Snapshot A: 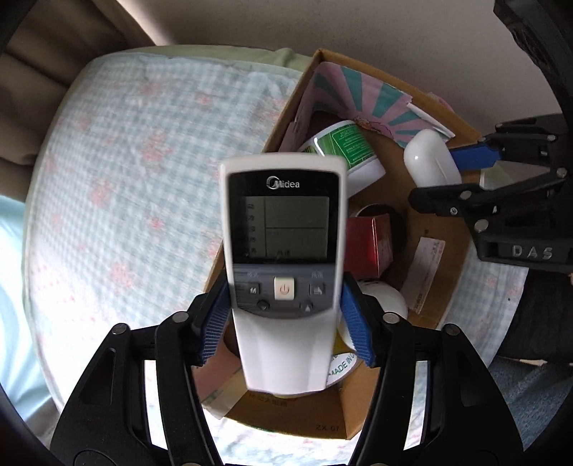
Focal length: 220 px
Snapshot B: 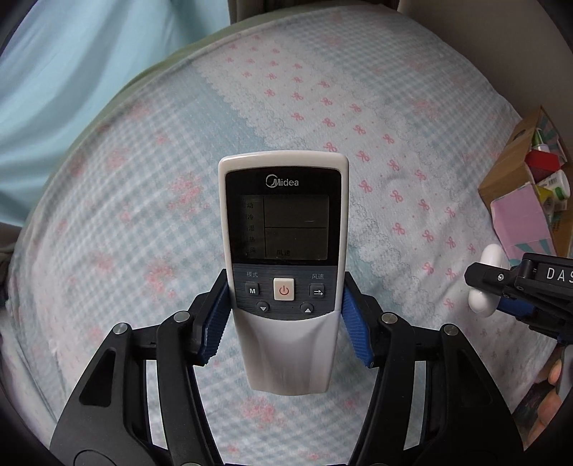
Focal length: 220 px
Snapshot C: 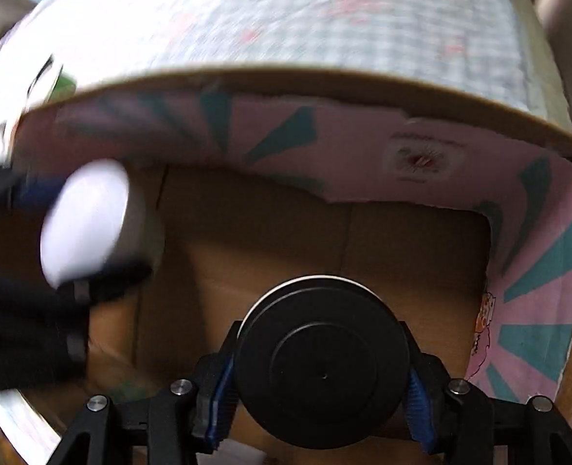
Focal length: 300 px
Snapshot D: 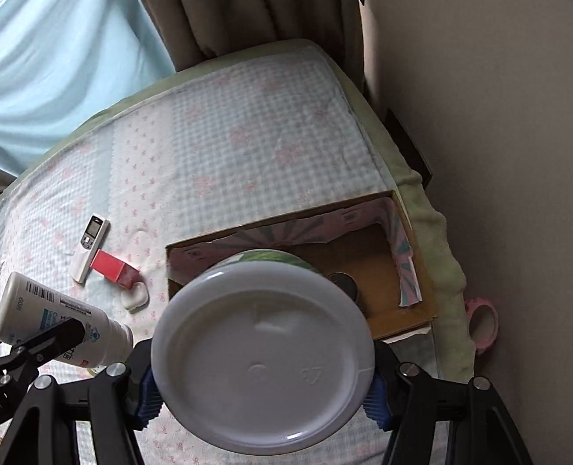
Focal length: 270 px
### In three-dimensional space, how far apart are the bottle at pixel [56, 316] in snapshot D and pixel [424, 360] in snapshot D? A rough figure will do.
42 centimetres

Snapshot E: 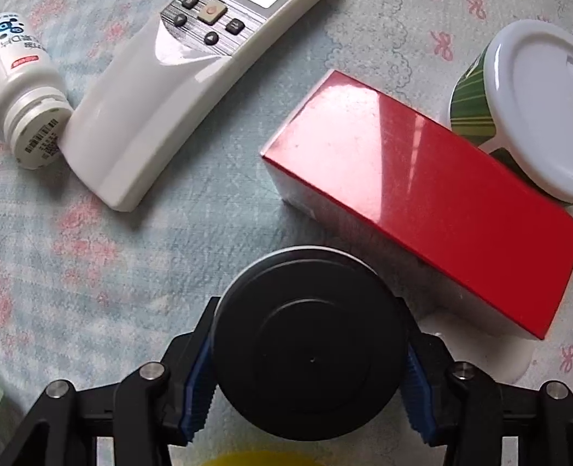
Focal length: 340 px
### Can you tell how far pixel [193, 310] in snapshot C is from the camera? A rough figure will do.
18 centimetres

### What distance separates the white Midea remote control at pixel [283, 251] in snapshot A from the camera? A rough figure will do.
9 centimetres

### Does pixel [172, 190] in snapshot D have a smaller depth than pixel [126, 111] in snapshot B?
no

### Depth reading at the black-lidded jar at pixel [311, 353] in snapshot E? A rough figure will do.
7 centimetres

